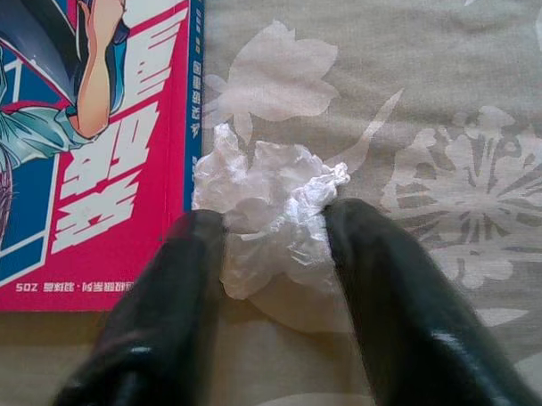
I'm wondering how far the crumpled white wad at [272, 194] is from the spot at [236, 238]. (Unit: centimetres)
~1.6 cm

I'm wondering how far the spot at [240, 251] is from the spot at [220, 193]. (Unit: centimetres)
~1.9 cm

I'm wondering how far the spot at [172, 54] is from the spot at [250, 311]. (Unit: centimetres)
~9.0 cm

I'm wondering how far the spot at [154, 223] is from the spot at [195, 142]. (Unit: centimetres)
~2.9 cm

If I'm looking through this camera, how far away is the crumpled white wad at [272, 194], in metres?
It's about 0.104 m away.

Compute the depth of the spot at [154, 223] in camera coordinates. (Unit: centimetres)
It's about 11.1 cm away.

